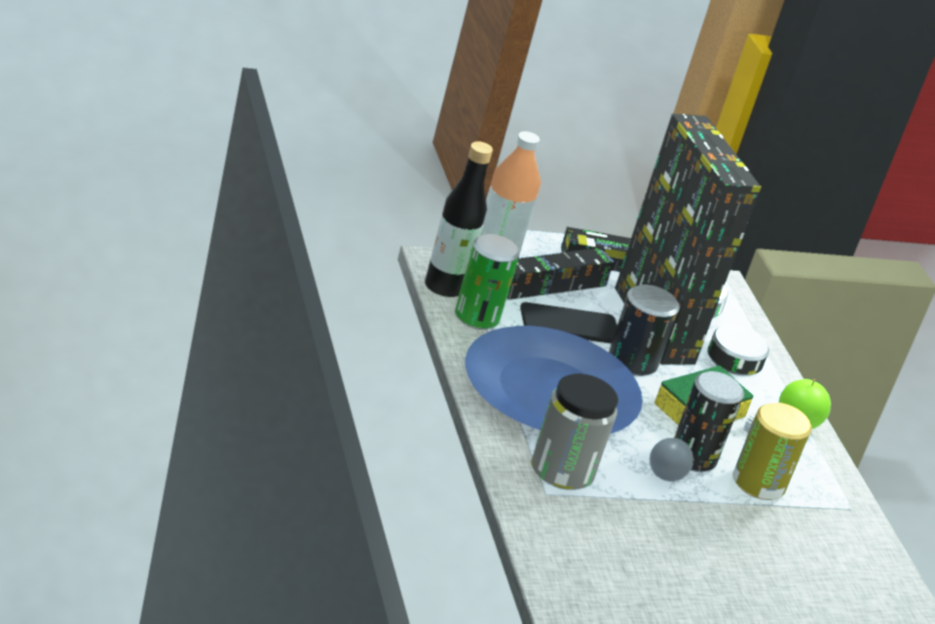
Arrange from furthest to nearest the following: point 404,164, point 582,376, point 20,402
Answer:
point 404,164, point 20,402, point 582,376

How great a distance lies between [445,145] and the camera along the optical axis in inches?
194.13

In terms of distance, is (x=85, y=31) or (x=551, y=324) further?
(x=85, y=31)

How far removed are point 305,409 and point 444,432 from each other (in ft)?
6.305

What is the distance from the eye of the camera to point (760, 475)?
7.950 ft

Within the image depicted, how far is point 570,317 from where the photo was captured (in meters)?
2.691

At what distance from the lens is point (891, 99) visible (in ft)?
14.211

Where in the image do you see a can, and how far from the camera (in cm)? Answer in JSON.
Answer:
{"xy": [771, 450], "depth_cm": 240.1}

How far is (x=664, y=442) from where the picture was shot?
241.1cm

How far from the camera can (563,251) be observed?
2.841 meters

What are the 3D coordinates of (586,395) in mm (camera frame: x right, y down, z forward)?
(148, 103, 2319)

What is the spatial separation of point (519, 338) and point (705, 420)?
31.8cm

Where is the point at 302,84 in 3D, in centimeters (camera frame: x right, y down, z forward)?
(-45.5, -62.7, 516.0)

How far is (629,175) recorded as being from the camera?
516.6 centimetres

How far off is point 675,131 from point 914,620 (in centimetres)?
75.5

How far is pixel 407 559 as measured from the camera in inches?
142.55

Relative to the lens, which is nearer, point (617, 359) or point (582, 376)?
point (582, 376)

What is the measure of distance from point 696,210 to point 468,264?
1.056 feet
